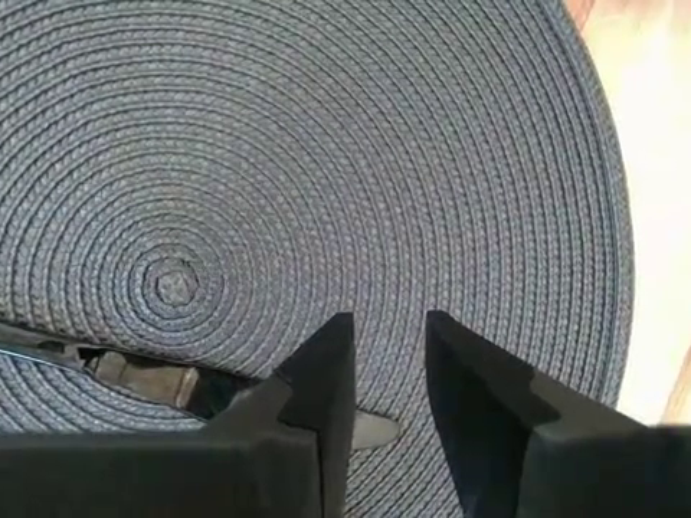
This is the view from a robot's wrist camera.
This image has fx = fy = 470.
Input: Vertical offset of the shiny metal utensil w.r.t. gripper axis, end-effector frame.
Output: down 4.7 cm
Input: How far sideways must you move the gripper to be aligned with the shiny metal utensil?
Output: left 6.4 cm
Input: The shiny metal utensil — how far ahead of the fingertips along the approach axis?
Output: 4.6 cm
